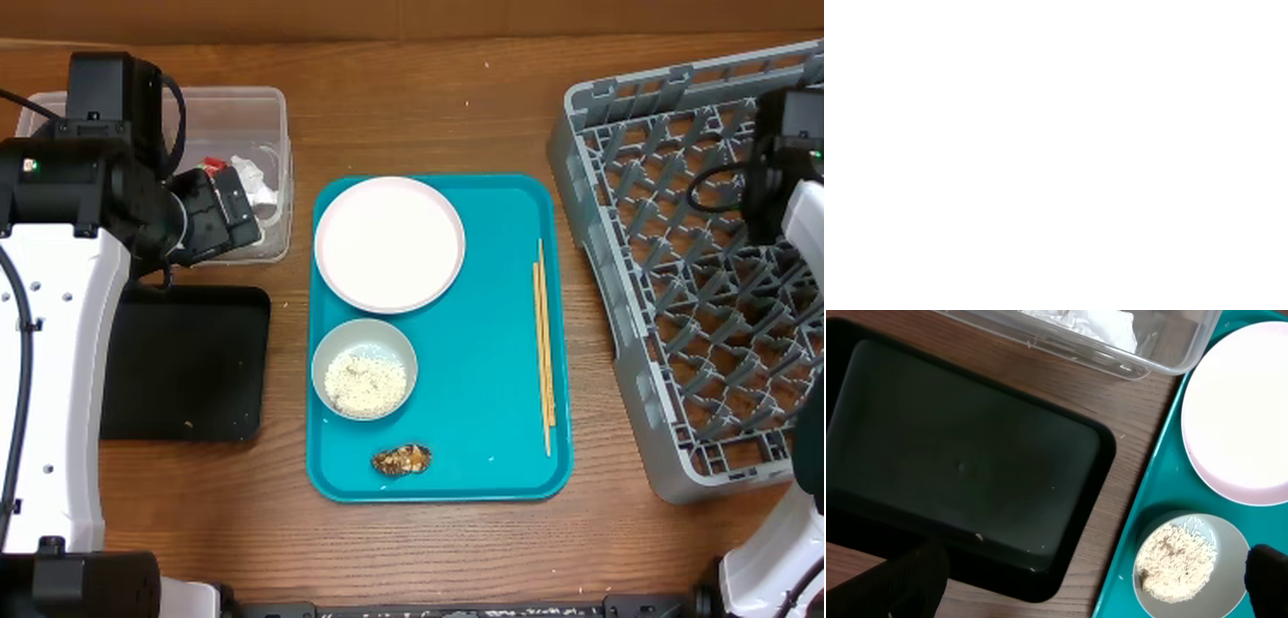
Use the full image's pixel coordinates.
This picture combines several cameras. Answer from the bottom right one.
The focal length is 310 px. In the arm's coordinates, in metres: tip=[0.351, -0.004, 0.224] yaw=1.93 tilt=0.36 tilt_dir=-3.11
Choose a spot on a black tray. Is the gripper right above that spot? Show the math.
Black tray: at (954, 454)
Where the gripper would land: (1071, 451)
Error right in the image ≈ -0.116 m
Error up in the image ≈ -0.002 m
Image right, in the arm's axes = (cos(yaw), sin(yaw)) = (cos(1.93), sin(1.93)) = (-0.352, 0.936)
Image up, in the arm's axes = (-sin(yaw), cos(yaw)) = (-0.936, -0.352)
Move = error right · image right + error up · image up = -0.116 · (-0.352, 0.936) + (-0.002) · (-0.936, -0.352) = (0.043, -0.108) m
Goal = tip + move = (0.351, -0.004) + (0.043, -0.108) = (0.394, -0.112) m
Length of the move = √(0.043² + (-0.108)²) = 0.116 m
Lined up (within 0.02 m)? 0.116 ≥ 0.02, so no
